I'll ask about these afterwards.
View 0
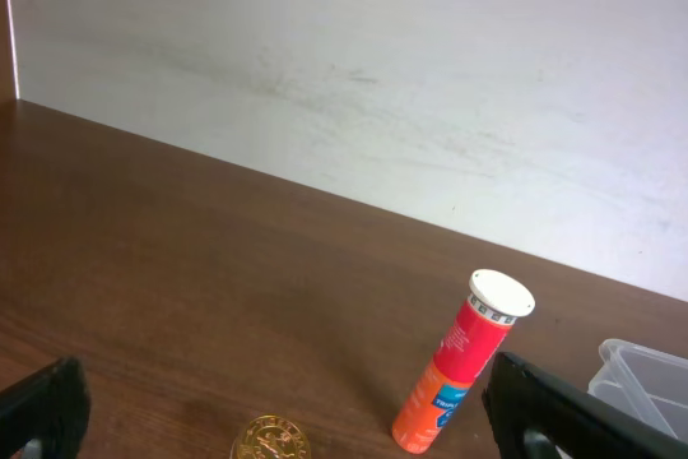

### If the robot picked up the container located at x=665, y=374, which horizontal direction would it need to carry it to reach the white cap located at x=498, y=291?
left

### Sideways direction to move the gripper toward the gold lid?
left

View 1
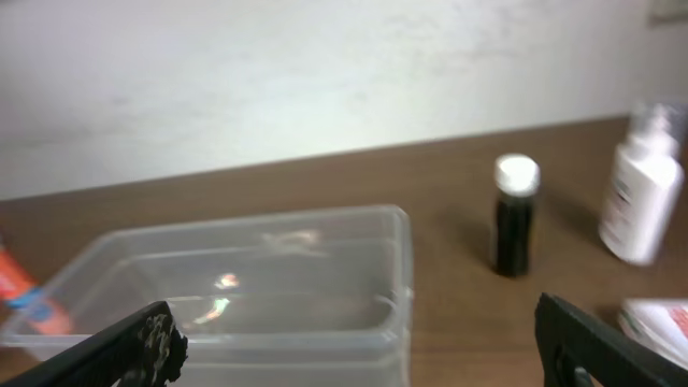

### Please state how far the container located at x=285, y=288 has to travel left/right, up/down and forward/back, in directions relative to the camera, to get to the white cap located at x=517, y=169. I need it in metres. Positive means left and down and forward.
[-0.205, -0.121, -0.085]

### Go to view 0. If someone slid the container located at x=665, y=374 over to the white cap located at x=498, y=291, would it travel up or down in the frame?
up

